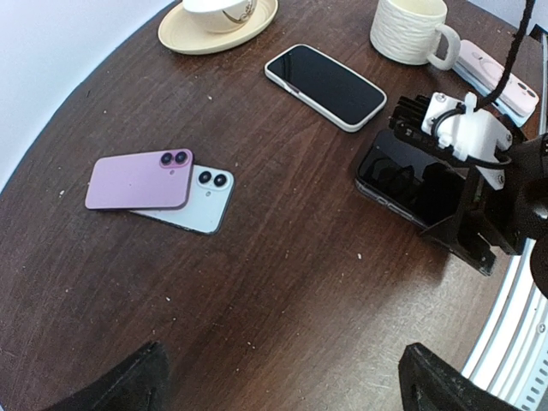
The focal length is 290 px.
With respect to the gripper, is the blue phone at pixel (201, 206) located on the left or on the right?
I'm going with left.
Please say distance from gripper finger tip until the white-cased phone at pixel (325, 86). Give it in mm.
Approximately 314 millimetres.
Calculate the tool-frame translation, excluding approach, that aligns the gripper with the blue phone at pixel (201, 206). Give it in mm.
The gripper should go 86 millimetres to the left and 25 millimetres down.
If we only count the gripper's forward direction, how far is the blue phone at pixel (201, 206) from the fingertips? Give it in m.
Looks like 0.204 metres.
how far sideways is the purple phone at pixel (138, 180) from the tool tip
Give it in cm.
16.7 centimetres to the left or so.
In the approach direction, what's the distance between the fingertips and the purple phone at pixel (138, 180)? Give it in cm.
22.6 centimetres in the pointing direction.
